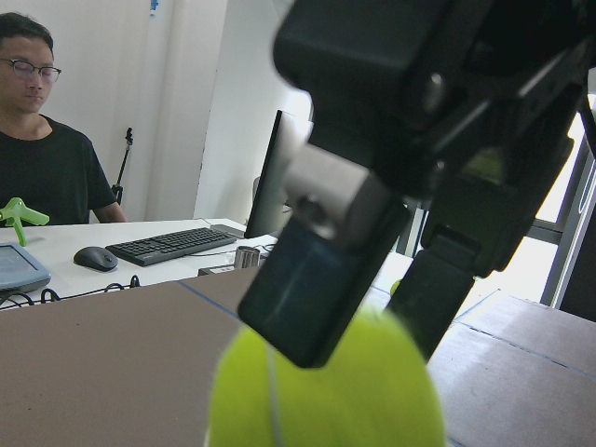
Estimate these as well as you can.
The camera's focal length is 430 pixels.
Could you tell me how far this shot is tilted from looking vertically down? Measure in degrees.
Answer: 78
